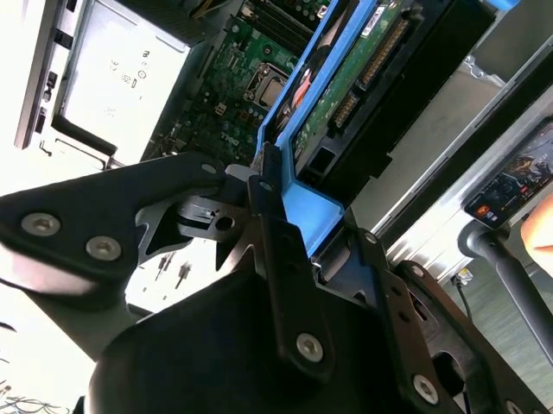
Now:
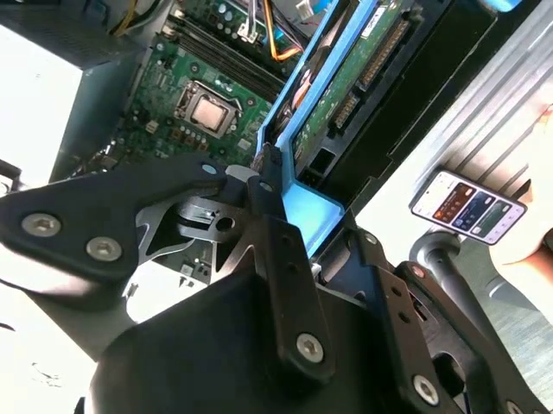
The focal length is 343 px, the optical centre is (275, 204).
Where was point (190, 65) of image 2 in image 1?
[263, 47]
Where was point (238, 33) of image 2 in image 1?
[317, 15]
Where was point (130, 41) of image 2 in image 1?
[206, 24]
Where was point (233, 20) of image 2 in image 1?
[311, 2]
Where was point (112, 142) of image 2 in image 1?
[177, 125]
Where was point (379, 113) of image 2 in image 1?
moved
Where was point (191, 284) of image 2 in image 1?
hidden
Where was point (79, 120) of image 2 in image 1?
[172, 98]
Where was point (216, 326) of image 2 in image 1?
on the gripper
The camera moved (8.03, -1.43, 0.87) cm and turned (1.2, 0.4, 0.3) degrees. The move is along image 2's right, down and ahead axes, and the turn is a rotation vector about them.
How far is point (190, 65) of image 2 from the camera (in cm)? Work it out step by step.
Same point in image 1: (263, 47)
Lens distortion: small
With the camera's turn undone = (263, 47) rotated by (-1.2, -0.4, -0.3) degrees = (260, 56)
Disparity in x = 260 - 190 = 70 px
Pixels from centre = 260 - 275 = -15 px
Depth = (focal length * move right - pixels from centre * move ahead) / disparity = (343 * 8.03 - (-15) * 0.87) / 70 = (2754.29 - (-13.05)) / 70 = 2767.34 / 70 = 39.5 cm
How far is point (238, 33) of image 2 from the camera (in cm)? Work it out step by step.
Same point in image 1: (317, 15)
Lens distortion: small
With the camera's turn undone = (317, 15) rotated by (-1.2, -0.4, -0.3) degrees = (313, 24)
Disparity in x = 313 - 238 = 75 px
Pixels from centre = 313 - 275 = 38 px
Depth = (focal length * move right - pixels from centre * move ahead) / disparity = (343 * 8.03 - 38 * 0.87) / 75 = (2754.29 - 33.06) / 75 = 2721.23 / 75 = 36.3 cm
